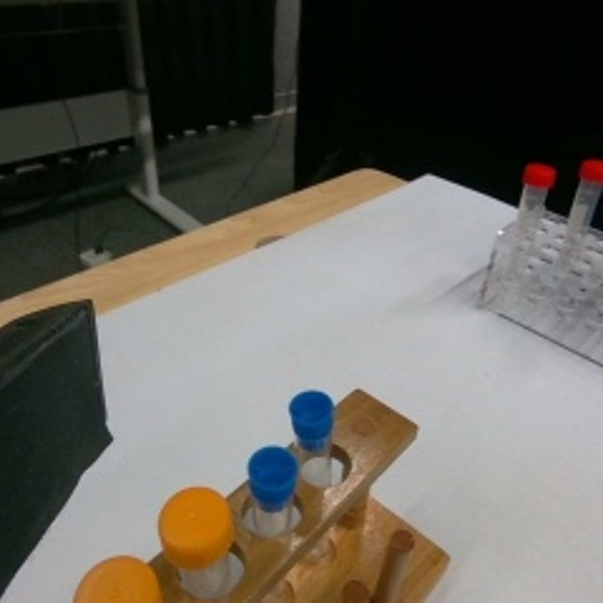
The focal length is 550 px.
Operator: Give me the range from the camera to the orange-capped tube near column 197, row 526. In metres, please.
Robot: 0.155 m.
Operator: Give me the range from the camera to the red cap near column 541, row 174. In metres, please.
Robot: 0.393 m.
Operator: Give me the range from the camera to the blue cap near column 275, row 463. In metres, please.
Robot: 0.178 m.
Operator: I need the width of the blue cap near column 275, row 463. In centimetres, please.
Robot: 1.4 cm.
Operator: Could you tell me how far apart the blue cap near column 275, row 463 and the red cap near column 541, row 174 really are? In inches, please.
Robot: 12.4 in.
